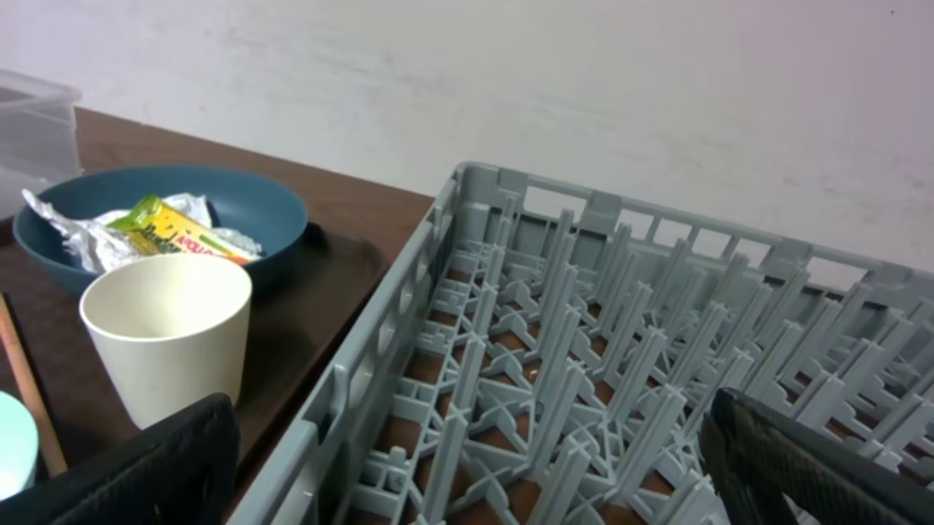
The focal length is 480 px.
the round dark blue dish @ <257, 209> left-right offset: left 0.202 m
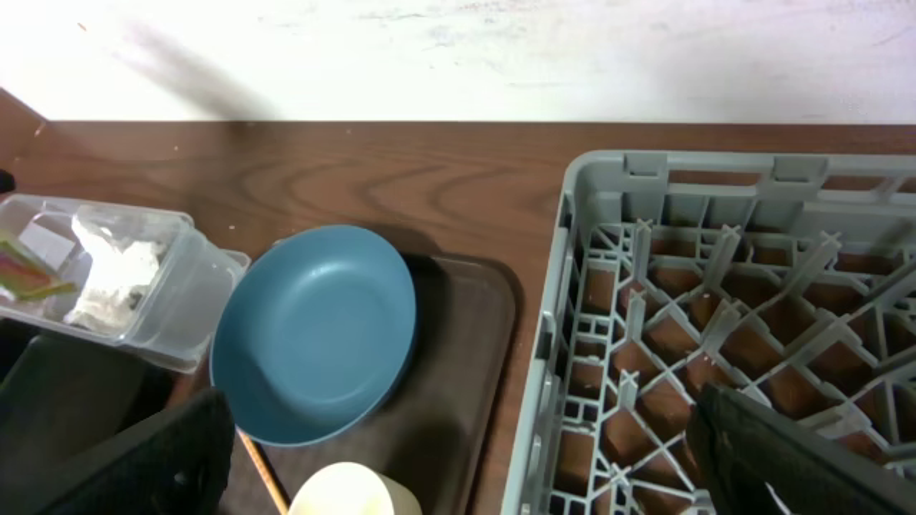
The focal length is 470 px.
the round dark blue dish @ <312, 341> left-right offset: left 0.140 m
